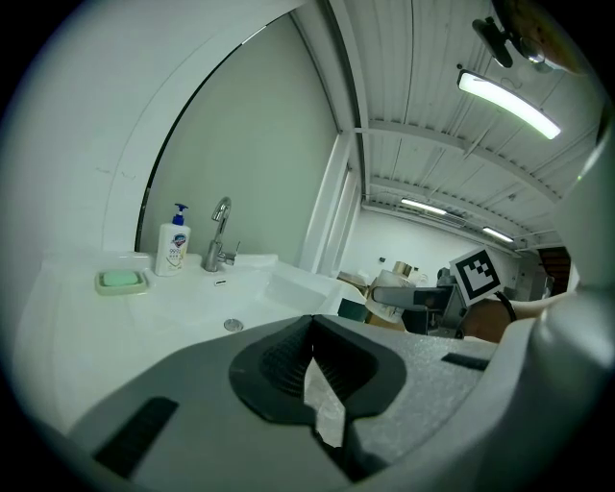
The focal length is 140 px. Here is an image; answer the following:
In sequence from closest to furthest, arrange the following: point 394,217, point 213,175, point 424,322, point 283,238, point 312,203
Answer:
point 424,322 < point 213,175 < point 283,238 < point 312,203 < point 394,217

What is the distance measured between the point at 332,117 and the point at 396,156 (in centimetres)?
160.5

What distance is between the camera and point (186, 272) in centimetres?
38.3

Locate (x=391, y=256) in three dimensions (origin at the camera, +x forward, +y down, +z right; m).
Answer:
(4.173, 0.342, 2.606)

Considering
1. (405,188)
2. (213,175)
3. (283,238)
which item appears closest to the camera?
(213,175)

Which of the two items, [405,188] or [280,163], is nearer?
[280,163]

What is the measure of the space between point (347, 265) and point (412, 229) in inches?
95.48

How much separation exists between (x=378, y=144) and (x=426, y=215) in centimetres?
296.0

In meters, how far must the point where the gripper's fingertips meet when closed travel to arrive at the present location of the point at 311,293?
0.58

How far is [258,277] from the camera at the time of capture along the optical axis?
0.65 m

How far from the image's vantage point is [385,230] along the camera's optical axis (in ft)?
14.01

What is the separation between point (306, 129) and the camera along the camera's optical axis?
1092mm

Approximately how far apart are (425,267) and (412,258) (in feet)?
1.74

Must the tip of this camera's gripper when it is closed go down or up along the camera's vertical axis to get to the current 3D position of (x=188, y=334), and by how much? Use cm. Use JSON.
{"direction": "down", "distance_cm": 20.8}

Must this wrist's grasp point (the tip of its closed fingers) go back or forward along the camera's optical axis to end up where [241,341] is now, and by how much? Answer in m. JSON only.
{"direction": "back", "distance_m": 0.044}

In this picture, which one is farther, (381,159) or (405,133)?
(381,159)

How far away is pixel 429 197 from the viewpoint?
9.106ft

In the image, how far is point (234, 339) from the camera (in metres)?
0.07

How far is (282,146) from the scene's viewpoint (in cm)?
91.7

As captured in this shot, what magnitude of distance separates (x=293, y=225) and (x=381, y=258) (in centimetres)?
379.8

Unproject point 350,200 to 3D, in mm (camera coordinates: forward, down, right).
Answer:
(2743, -890, 830)

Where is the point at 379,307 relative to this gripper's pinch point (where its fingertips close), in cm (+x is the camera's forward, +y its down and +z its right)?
(10.7, 5.0, 11.0)

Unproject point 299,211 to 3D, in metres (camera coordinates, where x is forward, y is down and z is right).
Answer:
(1.436, -0.337, -0.090)

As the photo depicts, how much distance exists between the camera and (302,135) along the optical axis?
3.517 ft

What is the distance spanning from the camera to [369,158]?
2369mm

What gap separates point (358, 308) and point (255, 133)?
1.36 meters

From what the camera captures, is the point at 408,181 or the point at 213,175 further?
the point at 408,181
